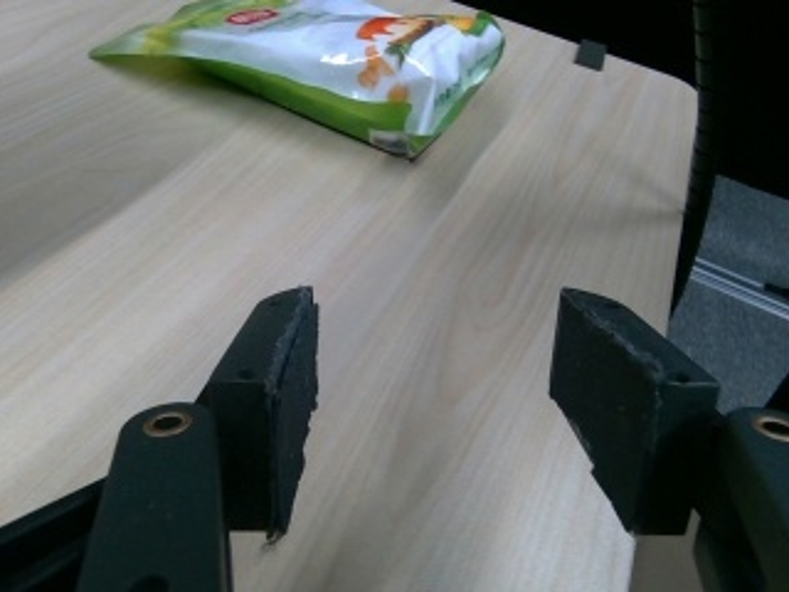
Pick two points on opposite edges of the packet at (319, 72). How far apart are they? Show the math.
True size ≈ 21.5 cm
Edge pixels: (92, 50), (477, 88)
Apparent size = sqrt((477 - 92)^2 + (88 - 50)^2) = 387 px
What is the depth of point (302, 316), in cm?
9.3
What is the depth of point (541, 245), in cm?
24.7
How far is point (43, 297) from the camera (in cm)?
18.8
